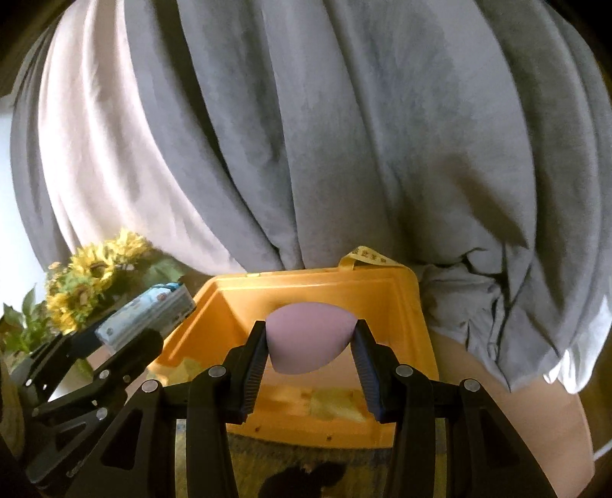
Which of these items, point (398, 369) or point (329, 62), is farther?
point (329, 62)

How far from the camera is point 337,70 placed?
187mm

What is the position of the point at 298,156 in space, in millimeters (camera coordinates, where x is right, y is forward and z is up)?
(-13, 251, 123)

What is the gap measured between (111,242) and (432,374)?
1.620ft

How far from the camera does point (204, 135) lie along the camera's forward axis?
0.859 feet

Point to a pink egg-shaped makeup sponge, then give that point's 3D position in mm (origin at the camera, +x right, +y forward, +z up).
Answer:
[310, 337], at (0, 99, -32)

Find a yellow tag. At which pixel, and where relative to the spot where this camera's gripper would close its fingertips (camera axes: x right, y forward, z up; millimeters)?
[367, 261], offset (70, 157, 40)

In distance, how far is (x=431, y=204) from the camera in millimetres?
269

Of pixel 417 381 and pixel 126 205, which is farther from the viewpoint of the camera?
pixel 126 205

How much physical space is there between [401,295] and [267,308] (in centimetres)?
19.5

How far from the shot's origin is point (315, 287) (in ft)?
1.033

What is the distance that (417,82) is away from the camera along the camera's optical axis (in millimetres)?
171

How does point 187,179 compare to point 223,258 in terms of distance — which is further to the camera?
point 223,258

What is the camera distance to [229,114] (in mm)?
243

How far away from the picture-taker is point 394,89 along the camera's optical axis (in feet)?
0.695

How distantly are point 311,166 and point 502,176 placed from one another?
0.694 ft

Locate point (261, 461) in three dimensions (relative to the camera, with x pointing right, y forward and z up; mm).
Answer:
(-61, 210, -245)

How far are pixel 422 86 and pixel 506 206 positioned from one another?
0.154m

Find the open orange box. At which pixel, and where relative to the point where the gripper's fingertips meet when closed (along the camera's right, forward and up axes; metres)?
(402, 303), offset (0.102, 0.119, -0.008)

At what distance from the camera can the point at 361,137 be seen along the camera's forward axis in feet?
0.766
